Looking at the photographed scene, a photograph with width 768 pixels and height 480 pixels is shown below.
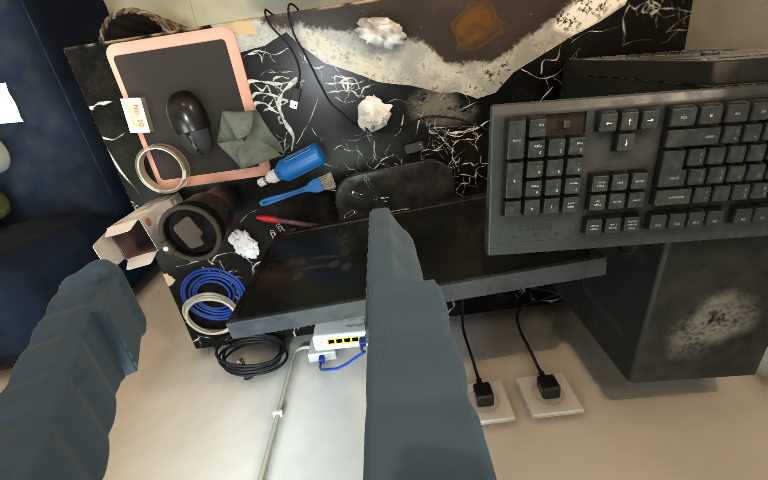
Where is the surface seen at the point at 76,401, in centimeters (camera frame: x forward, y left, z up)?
(10.9, 8.6, -4.5)

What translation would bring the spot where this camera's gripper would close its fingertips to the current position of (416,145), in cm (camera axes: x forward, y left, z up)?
(50.5, -6.4, 17.2)

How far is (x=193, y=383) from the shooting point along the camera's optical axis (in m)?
0.815

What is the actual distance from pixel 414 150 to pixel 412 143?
0.51 inches

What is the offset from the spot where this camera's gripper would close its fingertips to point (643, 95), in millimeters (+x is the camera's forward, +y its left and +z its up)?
(165, -245, 135)

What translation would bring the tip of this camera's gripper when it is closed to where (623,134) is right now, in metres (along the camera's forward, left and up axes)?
(0.166, -0.227, 0.099)

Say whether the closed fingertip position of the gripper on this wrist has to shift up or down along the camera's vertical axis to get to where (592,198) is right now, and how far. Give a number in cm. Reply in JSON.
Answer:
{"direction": "up", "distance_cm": 4.2}

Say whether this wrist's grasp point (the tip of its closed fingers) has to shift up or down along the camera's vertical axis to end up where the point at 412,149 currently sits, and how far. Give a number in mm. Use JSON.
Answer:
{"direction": "up", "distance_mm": 165}

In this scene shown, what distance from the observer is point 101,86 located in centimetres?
65.2

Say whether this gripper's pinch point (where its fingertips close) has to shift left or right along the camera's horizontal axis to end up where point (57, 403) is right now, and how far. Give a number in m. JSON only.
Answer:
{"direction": "left", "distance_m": 0.079}

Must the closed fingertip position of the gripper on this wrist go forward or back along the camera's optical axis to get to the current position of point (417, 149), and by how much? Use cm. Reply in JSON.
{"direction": "forward", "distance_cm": 50.8}

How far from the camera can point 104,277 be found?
0.163m

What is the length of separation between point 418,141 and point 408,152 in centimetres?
2.6

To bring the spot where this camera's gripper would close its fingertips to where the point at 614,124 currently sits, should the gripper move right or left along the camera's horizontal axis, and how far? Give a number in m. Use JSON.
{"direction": "right", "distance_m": 0.217}

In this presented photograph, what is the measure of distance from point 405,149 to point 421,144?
0.098 ft

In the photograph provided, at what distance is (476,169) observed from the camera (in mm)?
728

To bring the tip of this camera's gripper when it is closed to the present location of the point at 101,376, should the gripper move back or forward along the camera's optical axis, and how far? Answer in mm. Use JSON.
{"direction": "back", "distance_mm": 62}

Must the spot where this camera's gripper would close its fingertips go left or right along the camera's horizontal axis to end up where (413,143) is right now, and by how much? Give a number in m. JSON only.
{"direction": "right", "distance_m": 0.058}

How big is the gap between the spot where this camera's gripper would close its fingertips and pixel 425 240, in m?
0.387

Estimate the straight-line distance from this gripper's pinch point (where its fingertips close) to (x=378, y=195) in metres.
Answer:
0.547
